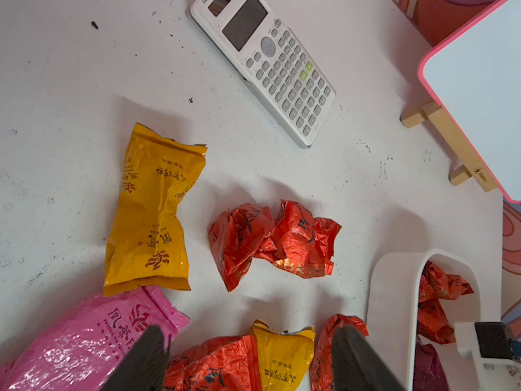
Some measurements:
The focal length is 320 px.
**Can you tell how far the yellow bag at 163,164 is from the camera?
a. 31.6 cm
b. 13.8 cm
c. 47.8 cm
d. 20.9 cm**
d

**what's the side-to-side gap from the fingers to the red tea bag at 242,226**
0.4 cm to the left.

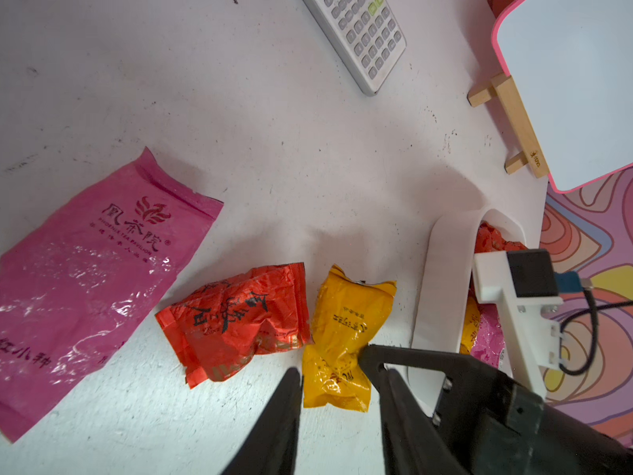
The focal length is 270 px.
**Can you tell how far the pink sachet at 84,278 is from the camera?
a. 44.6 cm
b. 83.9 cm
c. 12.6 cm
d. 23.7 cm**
c

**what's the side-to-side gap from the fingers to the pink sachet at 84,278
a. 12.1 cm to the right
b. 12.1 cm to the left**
b

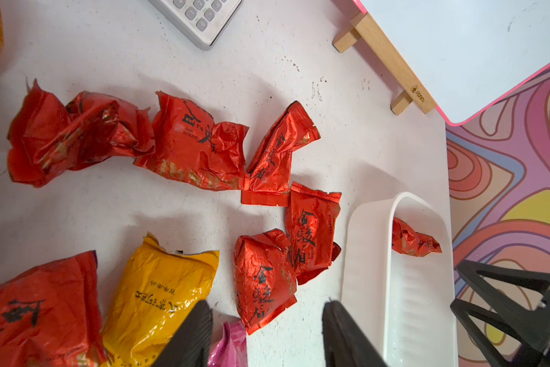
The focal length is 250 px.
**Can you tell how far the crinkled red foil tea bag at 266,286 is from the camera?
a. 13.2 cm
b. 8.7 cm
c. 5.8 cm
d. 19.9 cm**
d

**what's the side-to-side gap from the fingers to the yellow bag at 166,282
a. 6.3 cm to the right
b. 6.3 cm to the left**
b

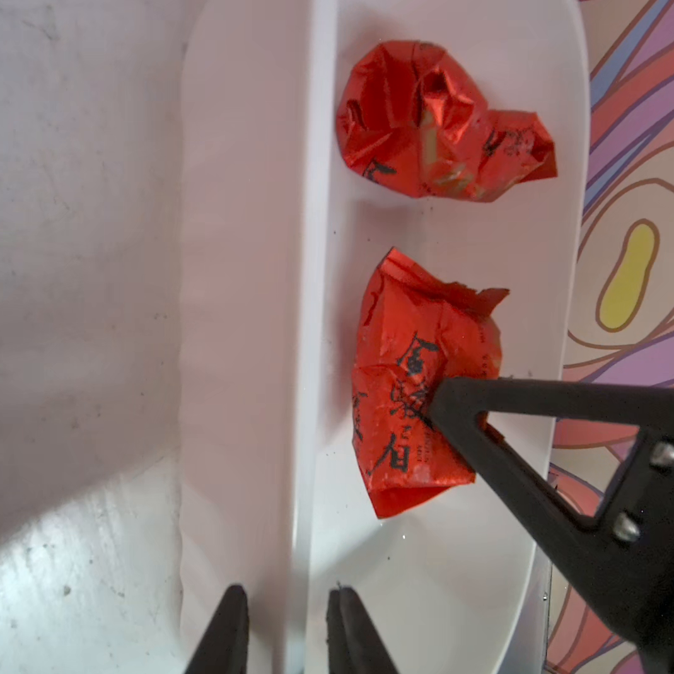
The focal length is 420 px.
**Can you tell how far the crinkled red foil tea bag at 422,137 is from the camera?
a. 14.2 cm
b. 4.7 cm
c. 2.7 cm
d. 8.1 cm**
a

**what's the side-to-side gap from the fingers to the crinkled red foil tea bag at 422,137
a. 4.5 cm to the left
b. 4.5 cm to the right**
b

